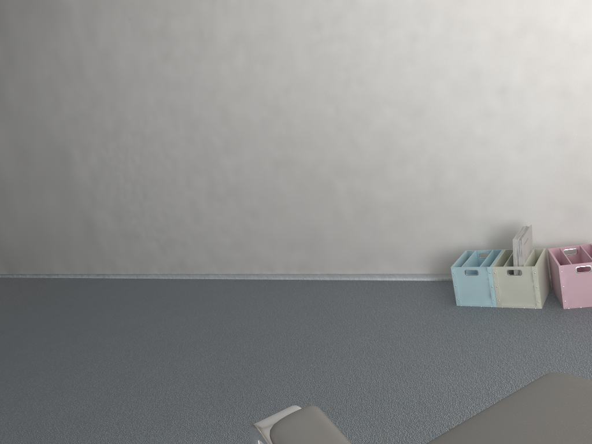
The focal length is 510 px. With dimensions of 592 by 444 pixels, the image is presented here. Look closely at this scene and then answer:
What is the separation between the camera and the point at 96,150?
419 centimetres

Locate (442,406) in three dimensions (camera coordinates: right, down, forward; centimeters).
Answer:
(48, 61, 168)

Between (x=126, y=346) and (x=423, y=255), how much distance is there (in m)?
1.71

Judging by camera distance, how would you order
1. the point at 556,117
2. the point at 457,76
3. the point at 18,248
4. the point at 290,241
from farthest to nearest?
the point at 18,248, the point at 290,241, the point at 457,76, the point at 556,117

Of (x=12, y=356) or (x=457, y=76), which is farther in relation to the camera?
(x=12, y=356)

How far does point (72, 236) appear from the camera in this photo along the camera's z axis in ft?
15.6

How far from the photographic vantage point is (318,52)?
2.83 metres

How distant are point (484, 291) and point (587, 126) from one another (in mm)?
842

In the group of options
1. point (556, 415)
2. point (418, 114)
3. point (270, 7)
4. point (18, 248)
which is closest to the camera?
point (556, 415)

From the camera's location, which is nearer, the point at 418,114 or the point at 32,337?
the point at 418,114

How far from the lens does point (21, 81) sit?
4.50 metres

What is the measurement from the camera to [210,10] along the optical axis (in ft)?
10.4

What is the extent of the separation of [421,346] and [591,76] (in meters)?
1.34

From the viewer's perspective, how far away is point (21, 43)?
14.2 ft

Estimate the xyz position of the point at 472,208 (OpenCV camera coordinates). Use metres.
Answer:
(0.89, -0.07, 2.60)

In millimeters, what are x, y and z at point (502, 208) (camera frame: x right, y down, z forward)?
(1016, -67, 2519)

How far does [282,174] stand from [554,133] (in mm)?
1541

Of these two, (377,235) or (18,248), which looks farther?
(18,248)

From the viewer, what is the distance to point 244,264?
11.8 feet

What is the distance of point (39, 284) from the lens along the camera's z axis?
194 inches

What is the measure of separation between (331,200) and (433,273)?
2.37 feet

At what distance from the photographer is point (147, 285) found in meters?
4.02

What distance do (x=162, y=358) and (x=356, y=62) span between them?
1.83 metres
